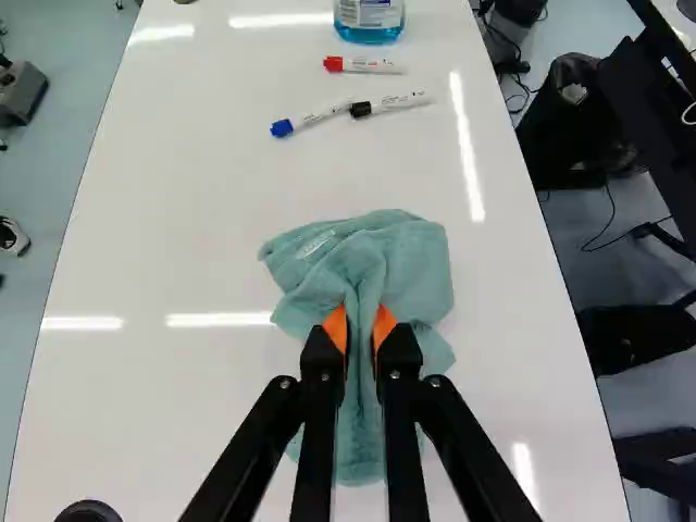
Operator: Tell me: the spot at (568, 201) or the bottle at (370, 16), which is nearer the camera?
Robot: The bottle at (370, 16).
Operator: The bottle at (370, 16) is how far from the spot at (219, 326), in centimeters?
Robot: Roughly 47.7 centimeters.
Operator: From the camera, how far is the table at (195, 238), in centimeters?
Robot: Roughly 31.8 centimeters.
